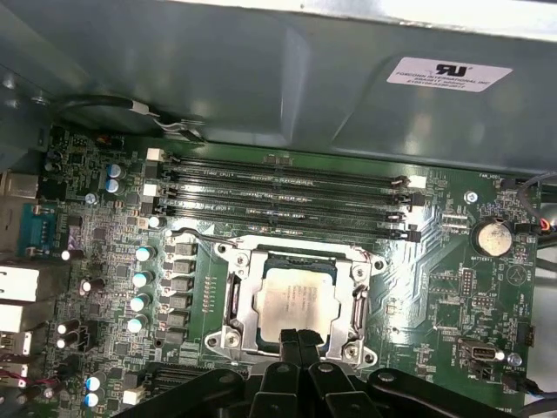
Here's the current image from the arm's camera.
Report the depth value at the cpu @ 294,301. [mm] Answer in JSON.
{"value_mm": 198}
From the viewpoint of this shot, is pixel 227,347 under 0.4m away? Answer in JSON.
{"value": true}
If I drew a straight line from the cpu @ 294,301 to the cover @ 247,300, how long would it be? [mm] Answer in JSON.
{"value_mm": 27}
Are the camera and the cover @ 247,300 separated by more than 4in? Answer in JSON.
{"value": true}
